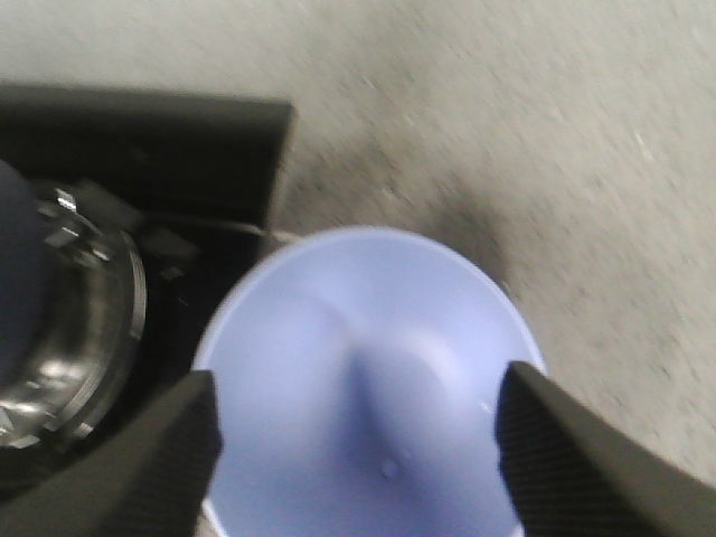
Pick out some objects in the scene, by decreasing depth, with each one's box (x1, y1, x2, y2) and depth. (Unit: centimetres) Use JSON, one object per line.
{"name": "black stove", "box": [0, 86, 291, 501], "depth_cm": 35.7}
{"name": "metal pot", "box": [0, 166, 147, 449], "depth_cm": 32.8}

